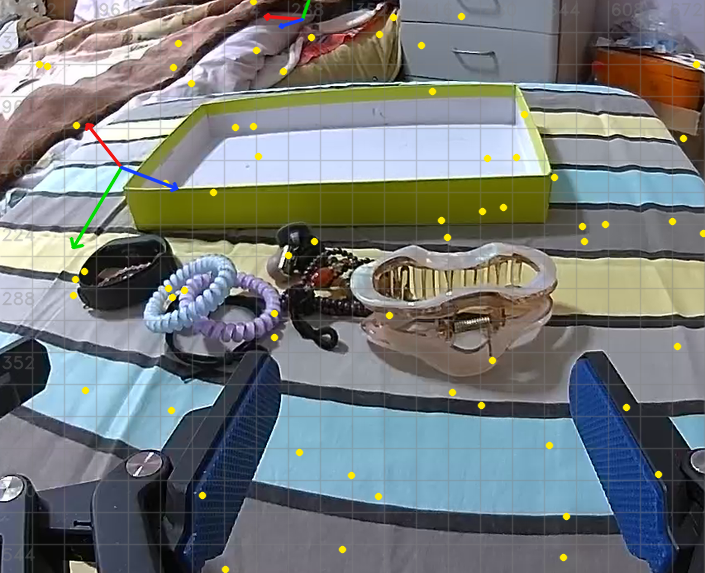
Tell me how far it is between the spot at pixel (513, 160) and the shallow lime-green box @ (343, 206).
About 0.14 m

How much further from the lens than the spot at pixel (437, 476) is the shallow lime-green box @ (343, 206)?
About 0.12 m

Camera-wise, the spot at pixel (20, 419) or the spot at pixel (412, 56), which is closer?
The spot at pixel (20, 419)

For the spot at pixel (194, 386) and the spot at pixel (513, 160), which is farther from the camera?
The spot at pixel (513, 160)

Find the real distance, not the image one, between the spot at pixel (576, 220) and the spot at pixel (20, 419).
About 0.34 m

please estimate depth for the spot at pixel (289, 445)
About 0.20 m

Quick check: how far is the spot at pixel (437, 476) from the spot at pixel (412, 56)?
About 1.14 m

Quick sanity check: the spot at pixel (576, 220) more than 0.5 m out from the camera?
No

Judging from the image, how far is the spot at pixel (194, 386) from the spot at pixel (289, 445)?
About 0.06 m

